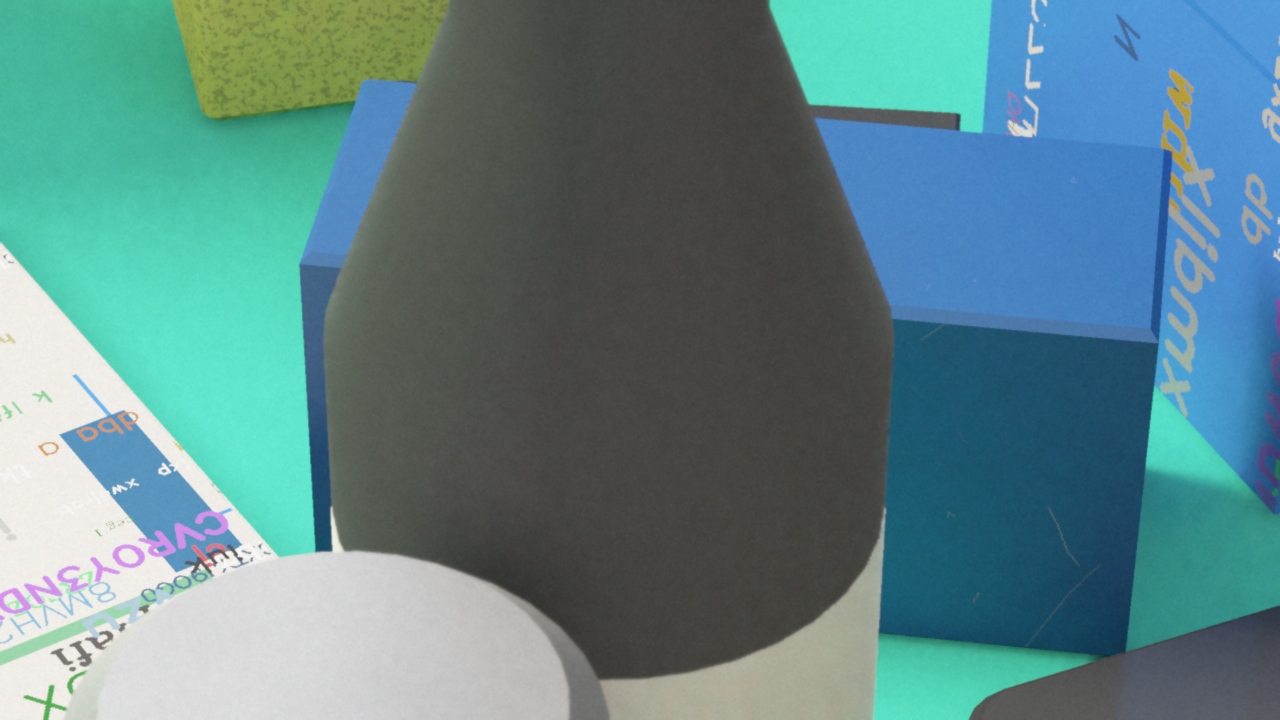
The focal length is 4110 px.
Prompt: Judging by depth only, is pixel x=534, y=682 nearer to the viewer than pixel x=1059, y=45? Format: JSON
Response: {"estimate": true}

Prompt: Pixel x=219, y=462 — depth? Report lengths in centimeters. Format: JSON
Response: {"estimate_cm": 63.0}

Prompt: Find the distance between pixel x=161, y=655 and the camera. Report lengths in centimeters. Format: JSON
Response: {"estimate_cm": 39.7}

Prompt: Find which of pixel x=670, y=16 and pixel x=319, y=542 lies farther from the camera. Format: JSON
Response: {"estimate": "pixel x=319, y=542"}

Prompt: Could you work out the distance between pixel x=319, y=542 and pixel x=534, y=682? Report lengths in centimeters. Format: JSON
Response: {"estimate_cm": 21.2}

Prompt: Less than 98 cm between the lens and pixel x=774, y=81? Format: JSON
Response: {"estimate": true}

Prompt: how far is it pixel x=1059, y=45 to pixel x=774, y=81
Report lengths in centimeters. Format: JSON
Response: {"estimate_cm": 24.5}

